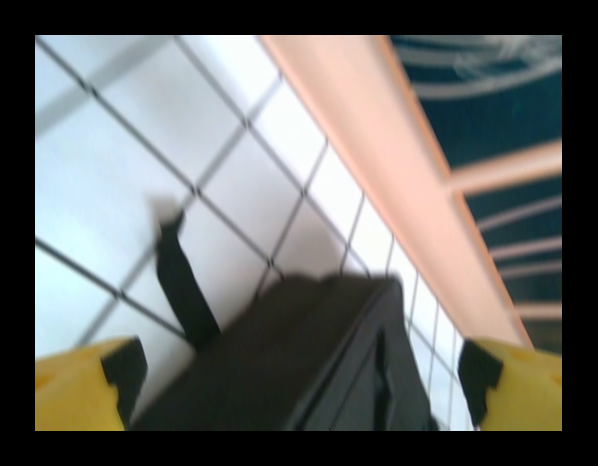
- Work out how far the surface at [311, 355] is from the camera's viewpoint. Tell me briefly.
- I'd say 0.192 meters.
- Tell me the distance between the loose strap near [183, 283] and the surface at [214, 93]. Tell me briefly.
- About 0.176 meters, straight-line.
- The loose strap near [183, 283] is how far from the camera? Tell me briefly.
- Looks like 0.247 meters.
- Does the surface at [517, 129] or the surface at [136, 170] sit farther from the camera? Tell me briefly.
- The farther one is the surface at [517, 129].
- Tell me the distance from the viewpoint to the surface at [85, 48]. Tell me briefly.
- Its depth is about 0.222 meters.
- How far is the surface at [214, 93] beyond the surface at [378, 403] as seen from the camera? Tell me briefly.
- 0.061 meters.
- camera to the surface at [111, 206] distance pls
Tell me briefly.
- Estimated at 0.218 meters.
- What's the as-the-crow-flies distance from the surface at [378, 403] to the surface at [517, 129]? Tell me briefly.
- I'd say 0.341 meters.
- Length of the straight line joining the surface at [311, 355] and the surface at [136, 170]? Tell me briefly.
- Best guess: 0.177 meters.
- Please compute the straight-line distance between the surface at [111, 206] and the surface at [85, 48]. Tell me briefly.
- Estimated: 0.110 meters.
